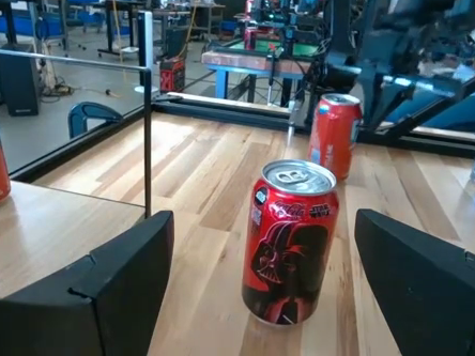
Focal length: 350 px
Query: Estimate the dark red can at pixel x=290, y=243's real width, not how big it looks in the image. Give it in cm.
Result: About 6.0cm.
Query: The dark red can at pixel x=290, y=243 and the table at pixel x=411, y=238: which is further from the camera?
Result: The dark red can.
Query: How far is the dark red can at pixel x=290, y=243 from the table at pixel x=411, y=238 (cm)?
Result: About 15.9cm.
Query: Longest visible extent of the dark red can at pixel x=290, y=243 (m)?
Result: About 0.130m.
